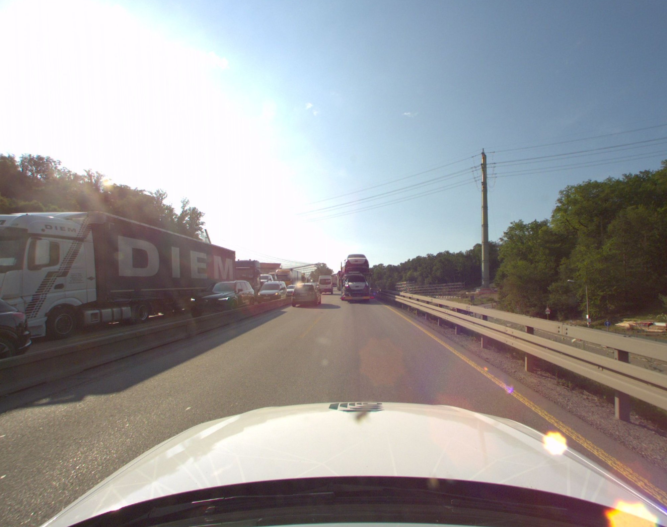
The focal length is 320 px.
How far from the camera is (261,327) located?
1131 cm

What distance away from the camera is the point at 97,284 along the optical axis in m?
11.5

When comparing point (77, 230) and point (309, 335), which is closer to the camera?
point (309, 335)

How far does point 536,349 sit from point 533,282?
213 feet

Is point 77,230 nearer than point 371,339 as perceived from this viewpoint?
No

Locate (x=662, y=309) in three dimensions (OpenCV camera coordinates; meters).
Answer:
(44.05, 6.13, 40.83)

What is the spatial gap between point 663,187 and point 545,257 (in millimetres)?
21319

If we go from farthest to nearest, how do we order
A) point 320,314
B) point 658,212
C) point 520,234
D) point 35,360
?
point 520,234 → point 658,212 → point 320,314 → point 35,360

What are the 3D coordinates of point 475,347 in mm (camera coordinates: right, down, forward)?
(3335, 1930, 7319)

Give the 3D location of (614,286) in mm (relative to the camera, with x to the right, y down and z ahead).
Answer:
(40387, 3226, 44261)

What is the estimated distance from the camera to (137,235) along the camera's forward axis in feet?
44.7

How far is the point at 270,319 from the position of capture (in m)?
14.1

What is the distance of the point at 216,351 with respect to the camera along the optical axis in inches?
291

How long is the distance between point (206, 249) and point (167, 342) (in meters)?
12.3

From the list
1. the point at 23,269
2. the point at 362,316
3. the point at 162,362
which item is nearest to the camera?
the point at 162,362

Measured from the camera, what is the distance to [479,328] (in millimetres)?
6933

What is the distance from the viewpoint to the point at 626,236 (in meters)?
45.9

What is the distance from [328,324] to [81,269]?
8120mm

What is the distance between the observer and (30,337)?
6.20 meters

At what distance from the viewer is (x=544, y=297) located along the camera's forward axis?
56.1 metres

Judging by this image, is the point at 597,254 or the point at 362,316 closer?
the point at 362,316

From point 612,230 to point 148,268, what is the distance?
64448 millimetres

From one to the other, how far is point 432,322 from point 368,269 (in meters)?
12.8
